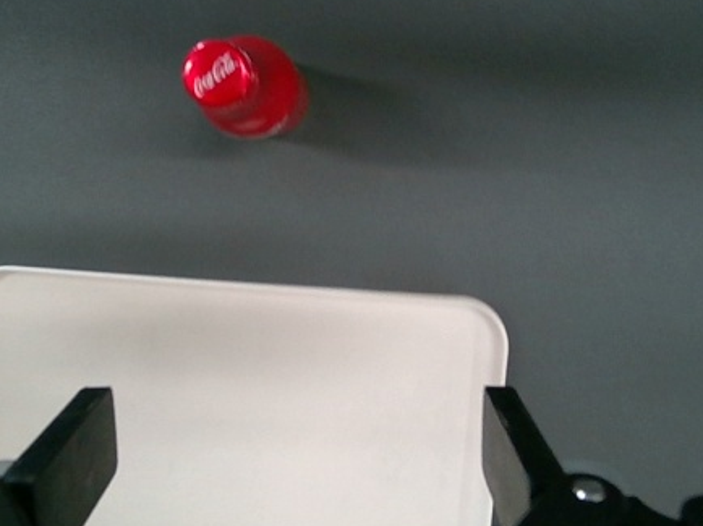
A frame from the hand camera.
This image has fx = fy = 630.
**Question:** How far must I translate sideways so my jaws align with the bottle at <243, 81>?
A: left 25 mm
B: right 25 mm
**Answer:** A: left 25 mm

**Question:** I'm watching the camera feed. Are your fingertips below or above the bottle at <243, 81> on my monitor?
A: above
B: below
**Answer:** B: below

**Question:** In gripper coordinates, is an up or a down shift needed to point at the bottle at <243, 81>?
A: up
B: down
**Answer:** A: up

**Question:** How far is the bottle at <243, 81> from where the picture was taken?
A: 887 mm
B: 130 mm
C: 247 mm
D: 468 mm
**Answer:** C: 247 mm

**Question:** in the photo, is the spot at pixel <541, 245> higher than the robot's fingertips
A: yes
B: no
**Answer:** A: yes

